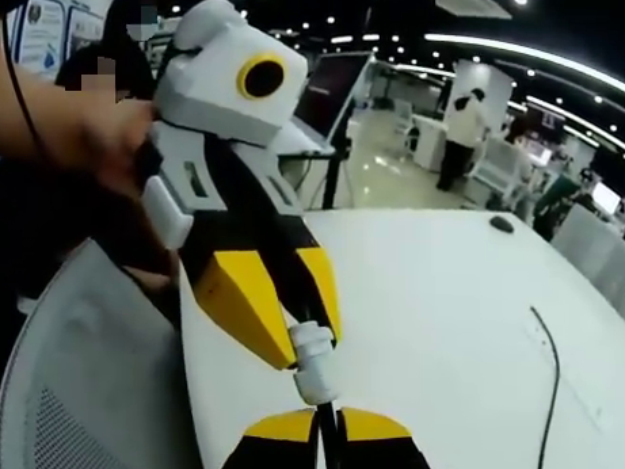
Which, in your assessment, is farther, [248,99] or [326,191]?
[326,191]

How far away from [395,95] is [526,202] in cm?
372.0

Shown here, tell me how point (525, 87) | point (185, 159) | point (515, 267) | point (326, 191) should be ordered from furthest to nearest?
point (525, 87)
point (326, 191)
point (515, 267)
point (185, 159)

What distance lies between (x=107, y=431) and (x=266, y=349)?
8.83 inches

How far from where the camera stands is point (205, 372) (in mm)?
297

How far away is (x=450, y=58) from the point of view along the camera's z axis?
4.615 m

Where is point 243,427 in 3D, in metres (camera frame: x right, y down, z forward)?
(-0.075, 0.202, 0.247)

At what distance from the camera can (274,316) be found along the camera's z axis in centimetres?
10.1

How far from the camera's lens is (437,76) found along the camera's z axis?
4.997 metres

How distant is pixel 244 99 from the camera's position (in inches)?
5.46

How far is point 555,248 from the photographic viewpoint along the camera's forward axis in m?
0.819

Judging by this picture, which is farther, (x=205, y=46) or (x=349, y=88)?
(x=349, y=88)

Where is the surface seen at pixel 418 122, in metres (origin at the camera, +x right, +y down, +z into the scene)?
(1.575, -1.736, 3.924)

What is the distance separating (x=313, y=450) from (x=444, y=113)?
5992 millimetres

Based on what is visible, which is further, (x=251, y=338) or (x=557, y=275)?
(x=557, y=275)

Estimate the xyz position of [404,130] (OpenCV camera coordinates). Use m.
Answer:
(1.456, -1.699, 4.248)

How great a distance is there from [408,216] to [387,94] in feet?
17.780

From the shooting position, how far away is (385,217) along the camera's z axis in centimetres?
71.8

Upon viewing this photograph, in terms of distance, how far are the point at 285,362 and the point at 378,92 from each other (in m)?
6.158

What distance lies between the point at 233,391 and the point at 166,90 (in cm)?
30.1

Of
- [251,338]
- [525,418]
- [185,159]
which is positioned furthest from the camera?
[525,418]

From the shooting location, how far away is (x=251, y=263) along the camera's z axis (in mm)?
109

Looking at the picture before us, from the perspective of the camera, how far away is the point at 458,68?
177.45 inches
